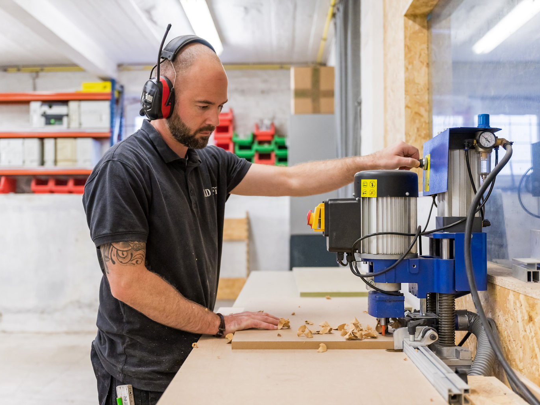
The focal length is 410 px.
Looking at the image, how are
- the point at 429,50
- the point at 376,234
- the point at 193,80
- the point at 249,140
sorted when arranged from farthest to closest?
the point at 249,140 → the point at 429,50 → the point at 193,80 → the point at 376,234

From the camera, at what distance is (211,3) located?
4.05 meters

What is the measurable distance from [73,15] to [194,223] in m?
4.04

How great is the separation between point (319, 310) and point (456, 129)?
75 centimetres

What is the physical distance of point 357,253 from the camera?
101 centimetres

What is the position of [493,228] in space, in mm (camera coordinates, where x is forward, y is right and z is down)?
(1217, 670, 79)

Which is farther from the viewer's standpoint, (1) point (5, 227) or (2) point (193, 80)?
(1) point (5, 227)

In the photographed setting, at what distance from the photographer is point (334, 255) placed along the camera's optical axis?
4414 mm

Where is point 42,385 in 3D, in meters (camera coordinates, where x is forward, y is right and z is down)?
(3.23, -1.78, 1.43)

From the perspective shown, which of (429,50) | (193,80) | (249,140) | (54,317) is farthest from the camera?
(249,140)

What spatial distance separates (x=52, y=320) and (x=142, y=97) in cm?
420

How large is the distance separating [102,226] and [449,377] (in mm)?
844

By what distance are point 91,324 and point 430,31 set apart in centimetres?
438

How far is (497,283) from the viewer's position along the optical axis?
967mm

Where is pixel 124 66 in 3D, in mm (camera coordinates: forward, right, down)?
(5859, -2066, -1935)

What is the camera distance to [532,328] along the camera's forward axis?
83 cm

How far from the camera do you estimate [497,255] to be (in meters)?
1.18

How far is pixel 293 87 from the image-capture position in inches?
176

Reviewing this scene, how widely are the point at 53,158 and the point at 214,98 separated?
4.84 meters

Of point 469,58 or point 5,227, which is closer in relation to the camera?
point 469,58

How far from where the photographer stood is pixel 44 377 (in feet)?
11.1

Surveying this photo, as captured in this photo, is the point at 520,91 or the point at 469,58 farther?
the point at 469,58

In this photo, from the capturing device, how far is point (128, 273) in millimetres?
1032
